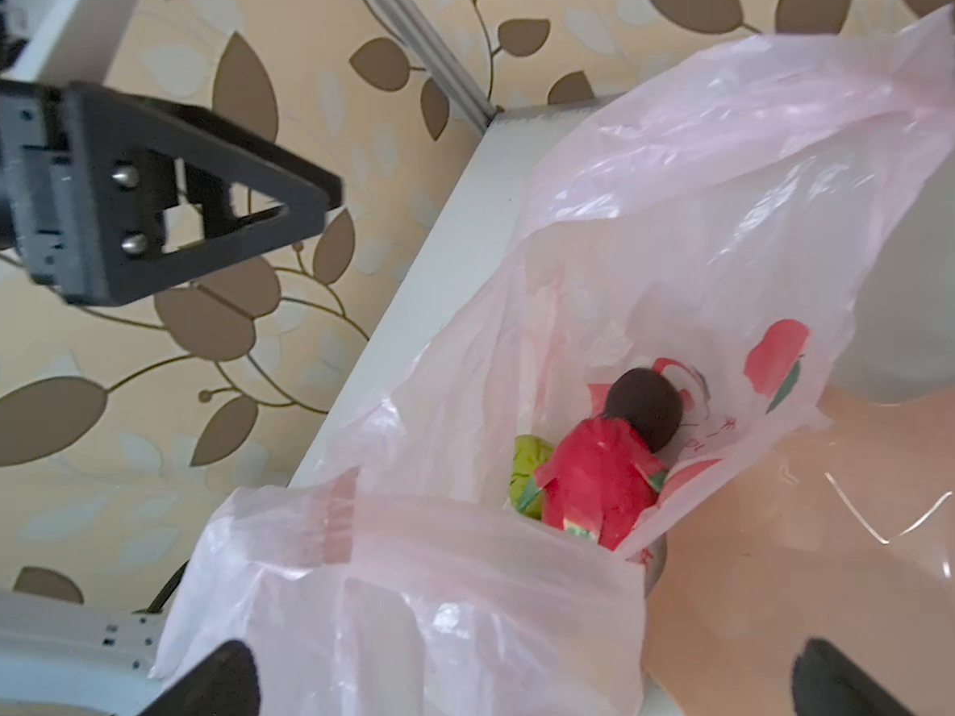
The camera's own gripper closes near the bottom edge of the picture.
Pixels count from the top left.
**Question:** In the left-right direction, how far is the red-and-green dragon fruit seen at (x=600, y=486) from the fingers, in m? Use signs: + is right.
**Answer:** 0.056

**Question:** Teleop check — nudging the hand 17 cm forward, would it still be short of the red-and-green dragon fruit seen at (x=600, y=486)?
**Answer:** Yes

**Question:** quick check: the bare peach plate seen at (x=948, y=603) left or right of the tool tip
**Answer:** right

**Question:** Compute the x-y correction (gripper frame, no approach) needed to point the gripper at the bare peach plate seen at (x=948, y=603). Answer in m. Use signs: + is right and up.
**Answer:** 0.243, -0.160

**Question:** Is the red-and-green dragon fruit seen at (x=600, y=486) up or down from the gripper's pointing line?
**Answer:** down

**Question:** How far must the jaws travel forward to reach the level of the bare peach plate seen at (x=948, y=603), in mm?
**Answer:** 158

